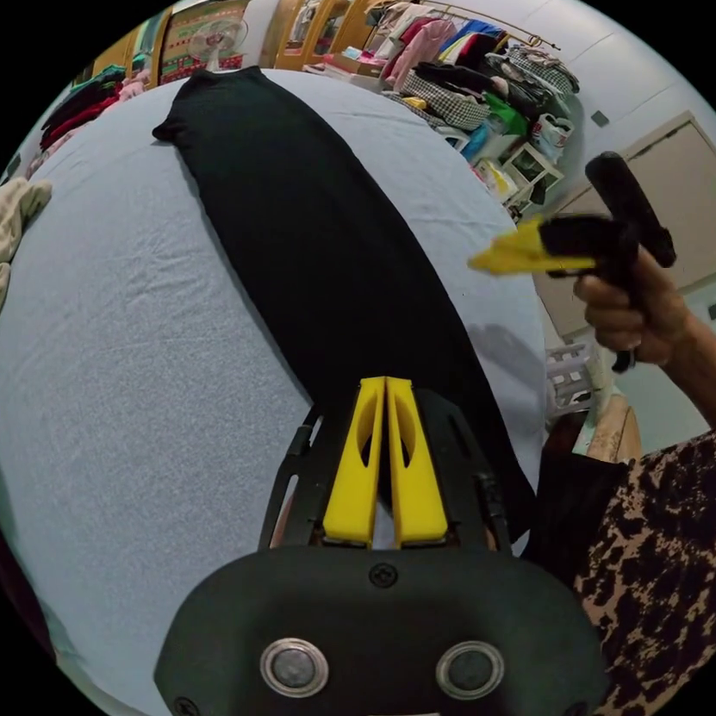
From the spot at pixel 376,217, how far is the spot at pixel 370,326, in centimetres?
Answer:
11.1 cm
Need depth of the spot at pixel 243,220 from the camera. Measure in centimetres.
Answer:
16.9 cm
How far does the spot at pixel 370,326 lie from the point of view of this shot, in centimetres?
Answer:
17.6 cm
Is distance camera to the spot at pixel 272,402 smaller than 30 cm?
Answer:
yes
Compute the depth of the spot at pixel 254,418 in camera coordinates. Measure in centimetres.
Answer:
14.4 cm
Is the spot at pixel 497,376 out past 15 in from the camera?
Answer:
no
